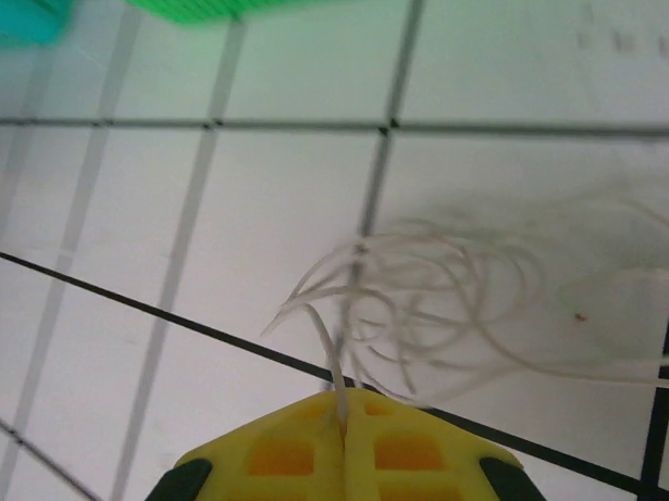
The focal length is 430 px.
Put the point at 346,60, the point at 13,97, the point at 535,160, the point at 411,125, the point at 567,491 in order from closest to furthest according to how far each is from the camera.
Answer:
the point at 567,491 → the point at 535,160 → the point at 411,125 → the point at 346,60 → the point at 13,97

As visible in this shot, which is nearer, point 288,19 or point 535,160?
point 535,160

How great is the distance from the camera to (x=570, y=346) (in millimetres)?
128

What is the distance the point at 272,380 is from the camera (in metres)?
0.18

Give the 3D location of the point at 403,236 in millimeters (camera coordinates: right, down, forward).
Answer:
(25, -5, 160)

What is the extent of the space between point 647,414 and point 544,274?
4.6cm

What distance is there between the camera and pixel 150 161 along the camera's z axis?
24.0 centimetres

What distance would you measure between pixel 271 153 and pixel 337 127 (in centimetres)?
3.5

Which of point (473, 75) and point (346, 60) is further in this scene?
point (346, 60)

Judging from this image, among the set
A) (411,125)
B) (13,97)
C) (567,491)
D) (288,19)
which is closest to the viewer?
(567,491)

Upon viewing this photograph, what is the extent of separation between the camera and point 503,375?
0.443 ft

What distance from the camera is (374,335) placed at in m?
0.16

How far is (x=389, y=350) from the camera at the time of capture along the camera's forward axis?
15.5 centimetres

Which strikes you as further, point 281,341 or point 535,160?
point 281,341

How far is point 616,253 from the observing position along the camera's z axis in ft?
0.41

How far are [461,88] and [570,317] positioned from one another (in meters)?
0.09

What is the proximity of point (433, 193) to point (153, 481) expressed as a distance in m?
0.18

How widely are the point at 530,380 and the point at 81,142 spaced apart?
29.3cm

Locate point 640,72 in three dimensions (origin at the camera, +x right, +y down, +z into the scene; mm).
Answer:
(94, -55, 132)

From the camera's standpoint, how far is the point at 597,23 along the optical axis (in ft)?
0.46

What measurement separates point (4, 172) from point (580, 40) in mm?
380

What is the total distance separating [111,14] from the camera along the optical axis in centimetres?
28.8

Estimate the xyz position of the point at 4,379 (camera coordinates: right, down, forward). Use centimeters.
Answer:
(-21.4, 8.4, 27.4)
